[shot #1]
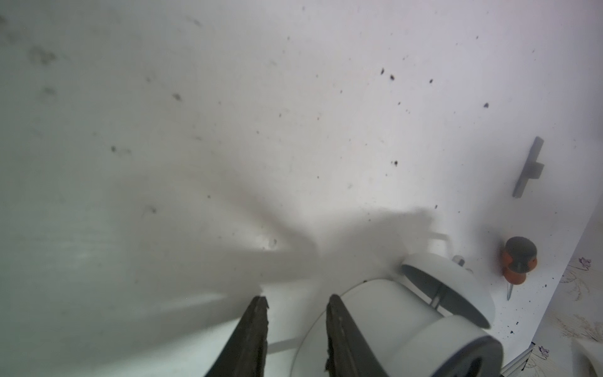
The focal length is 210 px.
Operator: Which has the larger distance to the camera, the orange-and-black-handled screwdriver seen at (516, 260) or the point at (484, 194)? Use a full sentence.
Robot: Measured from the camera, the farther of the orange-and-black-handled screwdriver seen at (516, 260) and the point at (484, 194) is the orange-and-black-handled screwdriver seen at (516, 260).
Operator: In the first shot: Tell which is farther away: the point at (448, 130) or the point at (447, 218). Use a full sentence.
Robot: For the point at (448, 130) versus the point at (447, 218), the deeper object is the point at (447, 218).
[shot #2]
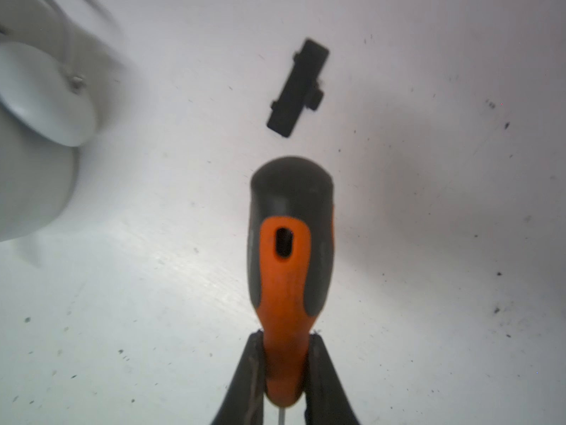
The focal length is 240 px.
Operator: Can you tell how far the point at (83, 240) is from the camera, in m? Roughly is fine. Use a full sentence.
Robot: The z-distance from the camera to the point at (83, 240) is 0.17 m.
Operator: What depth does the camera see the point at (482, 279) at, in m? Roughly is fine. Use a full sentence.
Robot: The camera is separated from the point at (482, 279) by 0.17 m.
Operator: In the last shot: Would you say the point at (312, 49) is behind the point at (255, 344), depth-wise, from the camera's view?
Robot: Yes.
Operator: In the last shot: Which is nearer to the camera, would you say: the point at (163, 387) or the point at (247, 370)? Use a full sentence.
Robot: For the point at (163, 387) versus the point at (247, 370), closer to the camera is the point at (247, 370).
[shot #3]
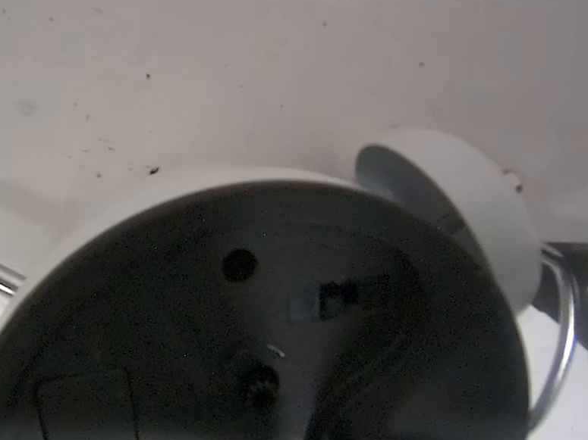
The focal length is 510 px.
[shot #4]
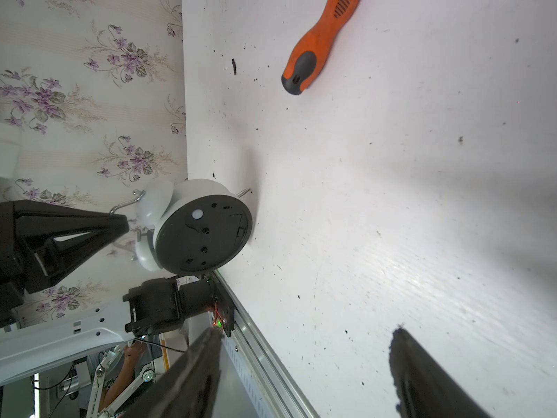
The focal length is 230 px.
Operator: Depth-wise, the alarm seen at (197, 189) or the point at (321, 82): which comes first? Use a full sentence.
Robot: Between the alarm seen at (197, 189) and the point at (321, 82), the one more in the foreground is the point at (321, 82).
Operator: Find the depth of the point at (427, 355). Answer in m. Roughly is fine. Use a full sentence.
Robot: The point at (427, 355) lies at roughly 0.07 m from the camera.
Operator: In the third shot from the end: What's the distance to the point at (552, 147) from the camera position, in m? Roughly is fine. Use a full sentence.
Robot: The depth at the point at (552, 147) is 0.16 m.
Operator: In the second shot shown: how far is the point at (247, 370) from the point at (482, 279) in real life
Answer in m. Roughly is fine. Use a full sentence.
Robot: The distance from the point at (482, 279) to the point at (247, 370) is 0.19 m.
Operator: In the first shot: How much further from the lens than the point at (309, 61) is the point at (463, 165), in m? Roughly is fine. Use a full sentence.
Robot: The offset in depth of the point at (463, 165) relative to the point at (309, 61) is 0.07 m.
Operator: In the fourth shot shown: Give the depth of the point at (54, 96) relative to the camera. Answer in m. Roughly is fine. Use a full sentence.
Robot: The camera sees the point at (54, 96) at a depth of 0.56 m.
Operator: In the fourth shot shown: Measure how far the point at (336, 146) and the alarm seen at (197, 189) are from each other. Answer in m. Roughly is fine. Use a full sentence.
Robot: A string stretched from the point at (336, 146) to the alarm seen at (197, 189) would measure 0.17 m.
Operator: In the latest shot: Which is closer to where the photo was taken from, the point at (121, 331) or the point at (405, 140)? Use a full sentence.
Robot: Of the point at (121, 331) and the point at (405, 140), the shallower in depth is the point at (405, 140).
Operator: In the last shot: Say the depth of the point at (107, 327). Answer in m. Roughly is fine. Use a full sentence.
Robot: The point at (107, 327) sits 0.41 m from the camera.
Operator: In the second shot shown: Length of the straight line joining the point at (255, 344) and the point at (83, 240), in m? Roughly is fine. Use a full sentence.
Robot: A straight line from the point at (255, 344) to the point at (83, 240) would be 0.16 m long.
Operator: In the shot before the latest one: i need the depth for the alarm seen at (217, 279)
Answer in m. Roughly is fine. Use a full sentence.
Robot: From the lens, the alarm seen at (217, 279) is about 0.09 m away.
